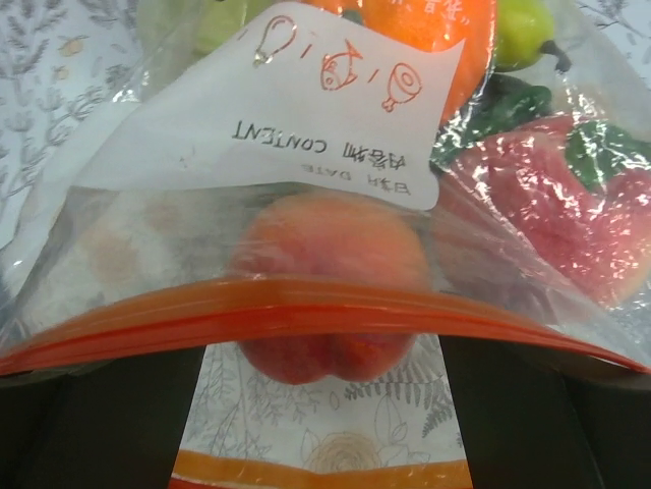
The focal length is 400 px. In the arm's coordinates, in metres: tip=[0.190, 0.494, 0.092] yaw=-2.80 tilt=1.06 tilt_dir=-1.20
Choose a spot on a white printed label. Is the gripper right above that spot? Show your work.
White printed label: pixel (276, 113)
Going straight down, the gripper lands at: (330, 308)
Error right in the image ~ -0.009 m
Error up in the image ~ 0.046 m
Image right, in the arm's axes = (cos(yaw), sin(yaw)) = (cos(-2.80), sin(-2.80)) = (-0.942, -0.335)
Image up, in the arm's axes = (-sin(yaw), cos(yaw)) = (0.335, -0.942)
Move = error right * image right + error up * image up = -0.009 * (-0.942, -0.335) + 0.046 * (0.335, -0.942) = (0.024, -0.040) m
Target = tip + move = (0.190, 0.494) + (0.024, -0.040) = (0.214, 0.454) m
Distance to move = sqrt(0.024**2 + (-0.040)**2) = 0.047 m
Lined up (within 0.02 m)? 0.047 >= 0.02, so no
